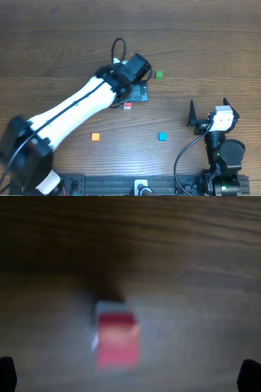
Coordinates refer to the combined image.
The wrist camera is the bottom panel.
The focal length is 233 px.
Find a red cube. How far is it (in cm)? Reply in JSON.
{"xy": [116, 342], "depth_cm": 14.4}
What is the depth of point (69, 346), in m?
0.190
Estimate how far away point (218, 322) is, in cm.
20.1
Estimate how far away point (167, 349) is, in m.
0.201
